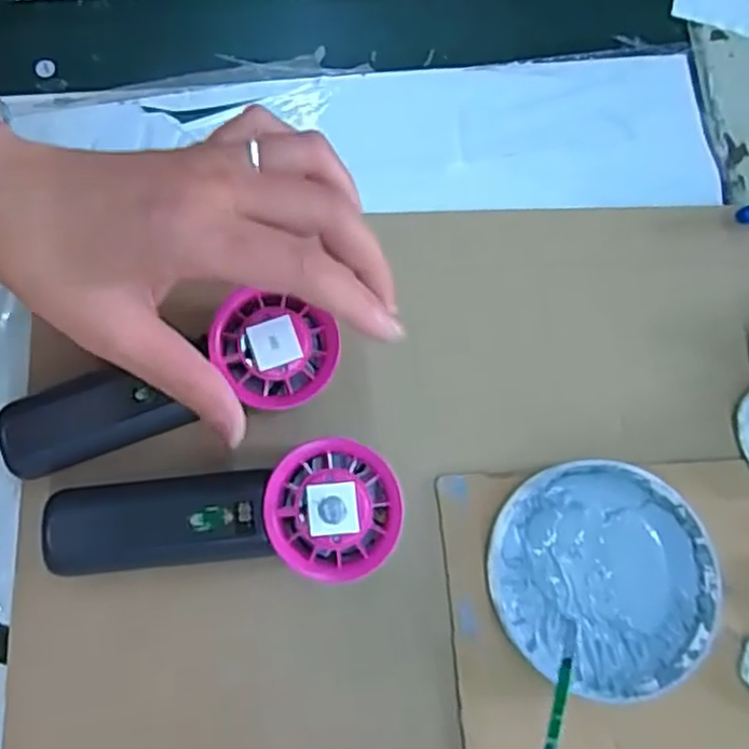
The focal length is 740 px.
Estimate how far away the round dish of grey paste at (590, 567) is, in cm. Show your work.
Edge pixels: (607, 460), (607, 703)
True size: about 11.2 cm
Apparent size = 703 - 460 = 243 px
Distance from the camera = focal length * true size / apparent size = 740 * 11.2 / 243 = 34.1 cm
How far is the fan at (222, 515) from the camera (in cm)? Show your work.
Edge pixels: (44, 510), (403, 510)
True size: about 16.0 cm
Apparent size = 403 - 44 = 359 px
Distance from the camera = focal length * true size / apparent size = 740 * 16.0 / 359 = 33.0 cm
